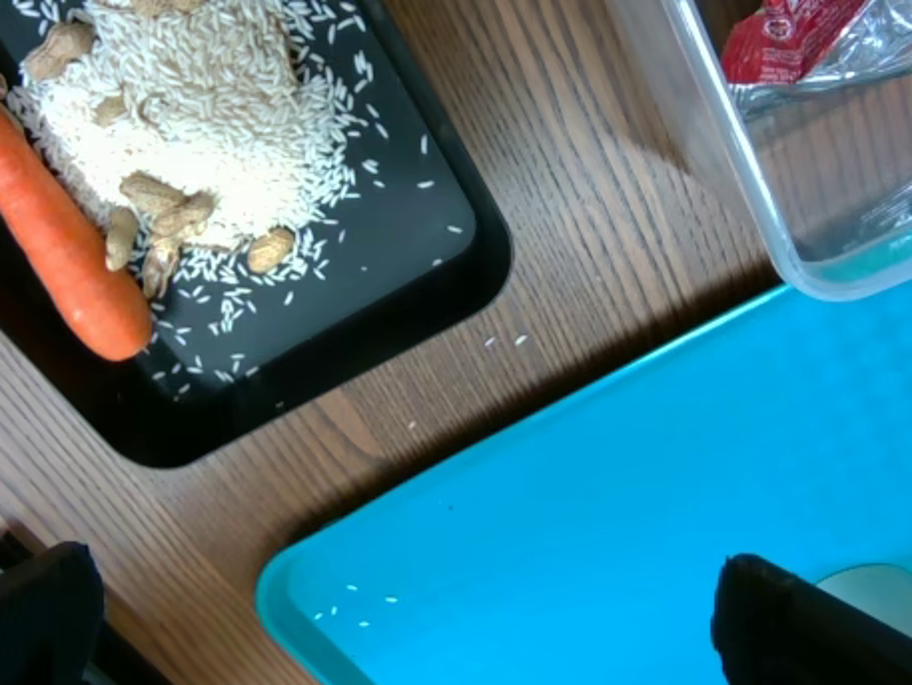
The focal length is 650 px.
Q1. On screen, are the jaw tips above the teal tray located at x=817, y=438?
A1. no

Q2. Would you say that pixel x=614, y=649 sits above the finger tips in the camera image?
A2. no

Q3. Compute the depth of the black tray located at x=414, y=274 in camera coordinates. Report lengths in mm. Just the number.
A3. 278

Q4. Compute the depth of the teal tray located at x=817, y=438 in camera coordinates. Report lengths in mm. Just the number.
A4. 311

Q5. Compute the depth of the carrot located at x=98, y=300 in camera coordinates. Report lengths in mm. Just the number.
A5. 256

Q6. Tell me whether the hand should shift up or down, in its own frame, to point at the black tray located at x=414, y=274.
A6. down

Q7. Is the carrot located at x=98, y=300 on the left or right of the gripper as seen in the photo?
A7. left

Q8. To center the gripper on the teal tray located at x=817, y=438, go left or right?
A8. right

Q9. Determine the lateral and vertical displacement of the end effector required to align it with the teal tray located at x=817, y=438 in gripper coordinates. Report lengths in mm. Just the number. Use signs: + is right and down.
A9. (198, 104)

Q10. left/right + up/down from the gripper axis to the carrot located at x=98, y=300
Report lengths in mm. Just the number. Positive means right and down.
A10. (-123, 23)

